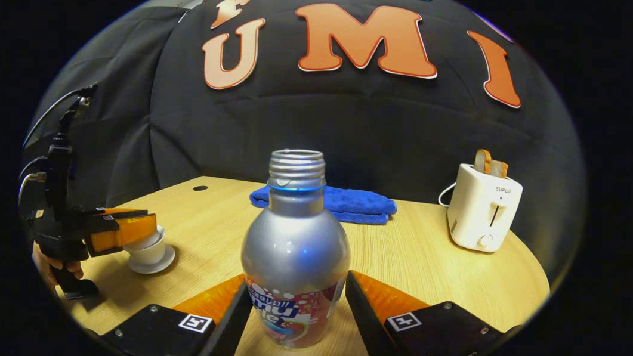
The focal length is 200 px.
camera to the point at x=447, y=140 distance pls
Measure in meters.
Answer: About 0.374m
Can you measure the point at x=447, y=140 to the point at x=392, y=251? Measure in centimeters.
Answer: About 32.2cm
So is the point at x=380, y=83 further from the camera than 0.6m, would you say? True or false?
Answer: False
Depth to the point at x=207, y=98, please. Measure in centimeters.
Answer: About 53.7cm
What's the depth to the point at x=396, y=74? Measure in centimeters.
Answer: About 35.1cm
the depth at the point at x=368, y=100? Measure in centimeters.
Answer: About 40.5cm
